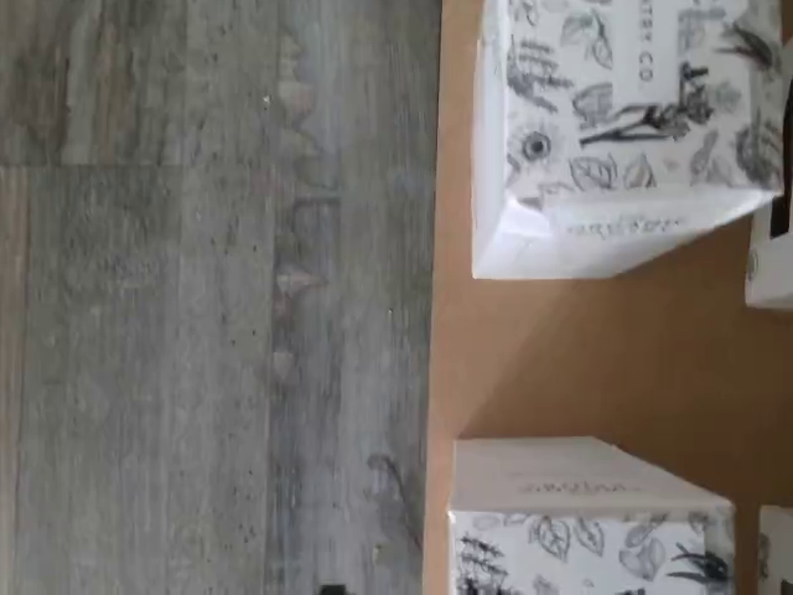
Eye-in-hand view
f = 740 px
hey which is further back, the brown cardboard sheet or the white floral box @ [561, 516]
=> The brown cardboard sheet
